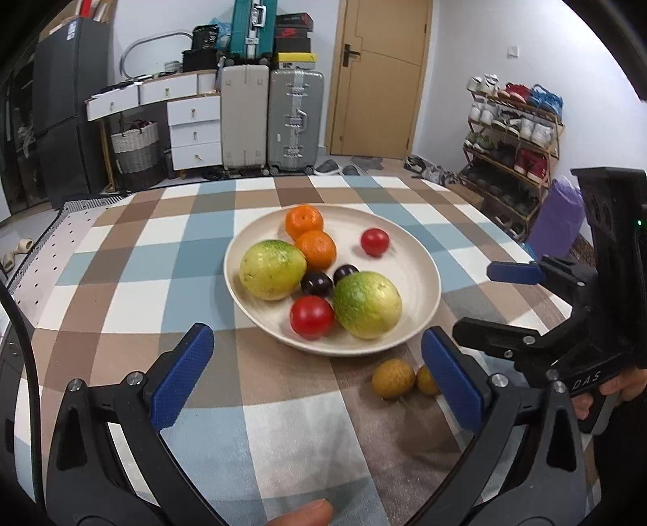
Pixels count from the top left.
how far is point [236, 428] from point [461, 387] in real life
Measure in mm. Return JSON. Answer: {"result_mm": 148}
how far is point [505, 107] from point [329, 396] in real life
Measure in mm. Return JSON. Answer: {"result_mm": 2059}
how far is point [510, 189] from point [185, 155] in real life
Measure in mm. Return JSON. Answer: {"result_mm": 2545}
